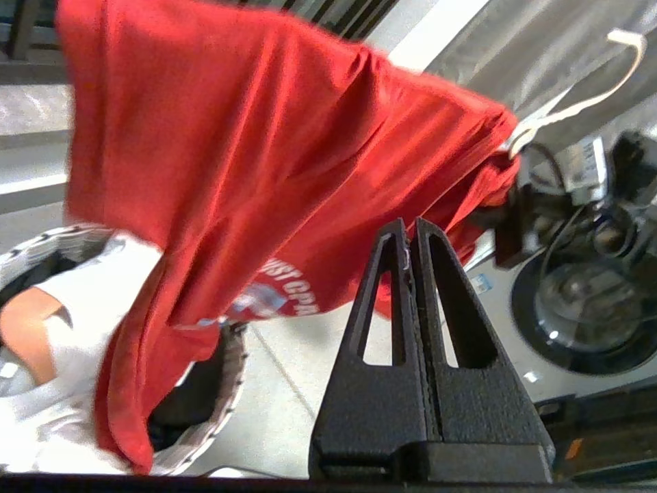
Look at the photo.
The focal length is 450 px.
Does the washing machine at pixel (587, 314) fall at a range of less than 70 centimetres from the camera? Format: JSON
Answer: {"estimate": false}
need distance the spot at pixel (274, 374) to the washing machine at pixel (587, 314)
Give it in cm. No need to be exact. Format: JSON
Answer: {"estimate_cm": 115}
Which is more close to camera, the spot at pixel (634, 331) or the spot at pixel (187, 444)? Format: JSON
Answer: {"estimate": "spot at pixel (187, 444)"}
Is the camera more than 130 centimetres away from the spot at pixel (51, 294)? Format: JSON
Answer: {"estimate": false}
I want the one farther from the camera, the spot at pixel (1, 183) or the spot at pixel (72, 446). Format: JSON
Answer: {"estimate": "spot at pixel (1, 183)"}
